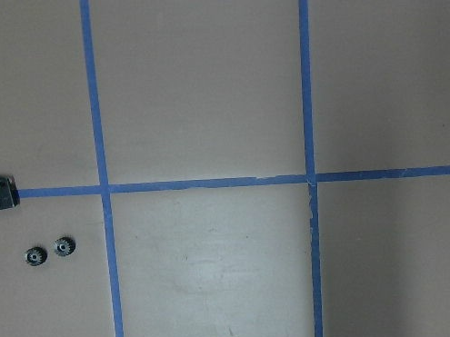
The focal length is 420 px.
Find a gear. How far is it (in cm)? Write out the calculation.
Pixel: (35, 256)
Edge pixels: (24, 256), (46, 256)
Span in the image = 46 - 24 = 22 px
Actual span ≈ 2.5 cm
Distance from the camera = focal length * actual span / span in the image = 420 * 2.5 / 22 = 47.7 cm
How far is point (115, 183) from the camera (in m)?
0.485
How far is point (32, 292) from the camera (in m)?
0.506
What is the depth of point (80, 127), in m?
0.477
